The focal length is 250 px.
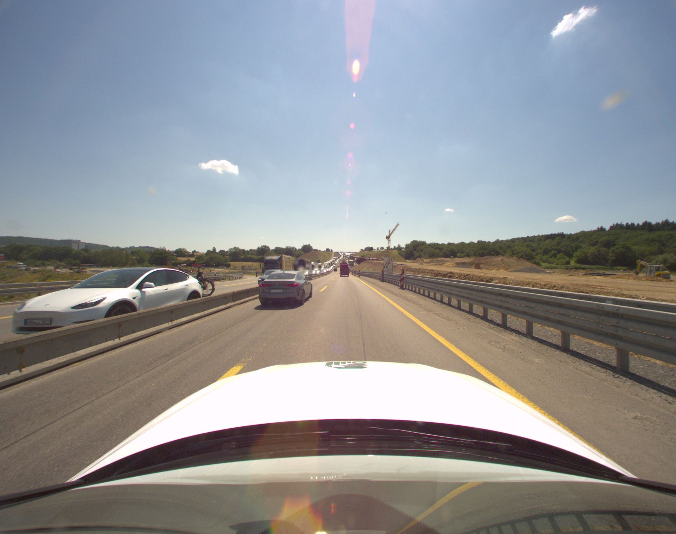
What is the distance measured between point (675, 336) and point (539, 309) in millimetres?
2285

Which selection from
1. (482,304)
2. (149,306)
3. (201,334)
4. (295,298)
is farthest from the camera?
(295,298)

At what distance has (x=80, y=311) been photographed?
553 centimetres

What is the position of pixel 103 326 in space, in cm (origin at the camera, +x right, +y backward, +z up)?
(-443, -469, -112)

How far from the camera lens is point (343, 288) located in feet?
61.2

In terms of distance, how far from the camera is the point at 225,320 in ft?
24.6

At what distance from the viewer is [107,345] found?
4.68 meters

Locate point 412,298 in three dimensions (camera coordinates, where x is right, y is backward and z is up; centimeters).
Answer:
(344, -1251, -161)

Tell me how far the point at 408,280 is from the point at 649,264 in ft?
147

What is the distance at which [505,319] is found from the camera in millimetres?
6878

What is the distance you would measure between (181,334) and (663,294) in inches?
698

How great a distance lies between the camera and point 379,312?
8563mm

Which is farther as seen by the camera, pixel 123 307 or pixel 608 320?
pixel 123 307

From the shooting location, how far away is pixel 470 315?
27.1ft

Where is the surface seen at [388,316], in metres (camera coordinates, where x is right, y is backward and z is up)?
(1.39, -7.71, -1.55)

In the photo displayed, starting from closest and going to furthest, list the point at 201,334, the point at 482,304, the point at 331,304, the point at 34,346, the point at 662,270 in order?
the point at 34,346 < the point at 201,334 < the point at 482,304 < the point at 331,304 < the point at 662,270

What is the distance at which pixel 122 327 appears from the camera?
511 cm

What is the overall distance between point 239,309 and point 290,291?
2.13 meters

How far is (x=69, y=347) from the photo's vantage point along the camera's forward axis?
4110 millimetres

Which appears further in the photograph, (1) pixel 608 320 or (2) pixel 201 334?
(2) pixel 201 334

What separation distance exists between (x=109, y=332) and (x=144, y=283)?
244 centimetres

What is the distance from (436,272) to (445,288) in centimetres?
2680
